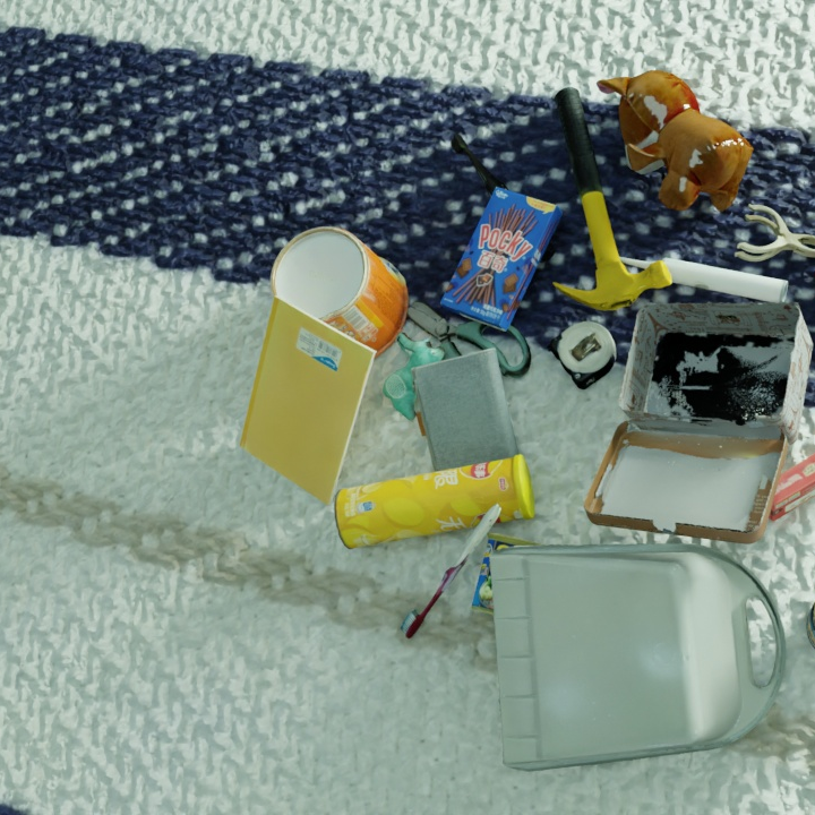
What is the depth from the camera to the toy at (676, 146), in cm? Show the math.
Opposite edges: (601, 79), (732, 202)
True size across the view ≈ 20.6 cm
Size in the image = sqrt((732 - 601)^2 + (202 - 79)^2) = 180 px
Focal length ≈ 1040 px
Distance from the camera = focal length * true size / size in the image = 1040 * 20.6 / 180 = 119.0 cm
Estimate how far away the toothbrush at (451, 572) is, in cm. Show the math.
Opposite edges: (501, 507), (404, 634)
True size across the view ≈ 17.2 cm
Size in the image = sqrt((501 - 404)^2 + (634 - 507)^2) = 160 px
Distance from the camera = focal length * true size / size in the image = 1040 * 17.2 / 160 = 111.8 cm
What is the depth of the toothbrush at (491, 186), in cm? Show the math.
Opposite edges: (454, 132), (552, 253)
True size across the view ≈ 18.9 cm
Size in the image = sqrt((552 - 454)^2 + (253 - 132)^2) = 156 px
Distance from the camera = focal length * true size / size in the image = 1040 * 18.9 / 156 = 126.0 cm
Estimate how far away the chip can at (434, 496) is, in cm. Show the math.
Opposite edges: (336, 518), (531, 485)
True size across the view ≈ 21.8 cm
Size in the image = sqrt((531 - 336)^2 + (518 - 485)^2) = 198 px
Distance from the camera = focal length * true size / size in the image = 1040 * 21.8 / 198 = 114.5 cm
